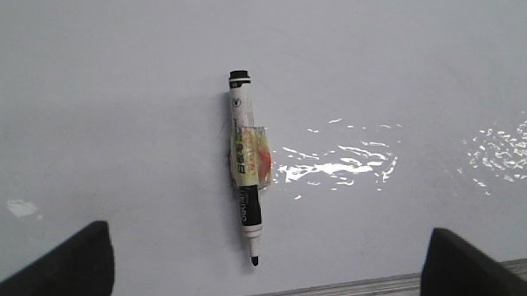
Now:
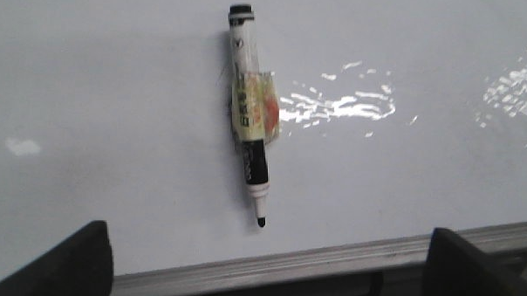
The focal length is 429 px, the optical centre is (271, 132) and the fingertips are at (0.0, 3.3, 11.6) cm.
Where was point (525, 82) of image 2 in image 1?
[484, 137]
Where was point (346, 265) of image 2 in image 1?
out of view
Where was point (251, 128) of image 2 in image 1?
[247, 175]
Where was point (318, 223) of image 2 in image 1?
[306, 263]
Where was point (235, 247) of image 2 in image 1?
[231, 286]
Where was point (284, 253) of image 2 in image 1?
[276, 292]
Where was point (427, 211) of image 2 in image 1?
[403, 253]
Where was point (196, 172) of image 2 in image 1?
[198, 216]
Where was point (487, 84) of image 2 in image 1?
[451, 138]
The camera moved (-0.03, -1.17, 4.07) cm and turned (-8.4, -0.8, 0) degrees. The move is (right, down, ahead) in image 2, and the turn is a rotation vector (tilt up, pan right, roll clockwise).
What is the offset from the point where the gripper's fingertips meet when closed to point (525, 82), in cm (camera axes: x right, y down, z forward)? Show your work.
Same point in image 1: (484, 137)
Lens distortion: small
Corrected for the turn = (484, 137) rotated by (8.4, 0.8, 0) degrees = (494, 74)
Parallax in x = 494 - 525 = -31 px
Pixels from centre = 494 - 271 = 223 px
Depth = (focal length * move right - pixels from centre * move ahead) / parallax = (429 * (-0.03) - 223 * 4.07) / (-31) = (-12.87 - 907.61) / (-31) = -920.48 / (-31) = 29.7 cm
Right of the camera: about 17.4 cm
Down from the camera: about -3.4 cm
From the fingertips = (right, down, depth) - fingertips = (17.4, -3.4, 29.7) - (0.0, 3.3, 11.6) = (17.4, -6.7, 18.1) cm
If I closed now, would that point be between the fingertips? no
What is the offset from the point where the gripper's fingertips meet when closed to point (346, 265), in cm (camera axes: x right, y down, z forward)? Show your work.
Same point in image 1: out of view, so can't triangulate
Estimated depth: about 29.0 cm
Right of the camera = (x - centre x) * depth / focal length = (346 - 271) * 29.0 / 429 = 5.1 cm
Down from the camera = (y - centre y) * depth / focal length = (265 - 132) * 29.0 / 429 = 9.0 cm
From the fingertips = (right, down, depth) - fingertips = (5.1, 9.0, 29.0) - (0.0, 3.3, 11.6) = (5.1, 5.7, 17.4) cm
If I closed now, would that point be between the fingertips? no
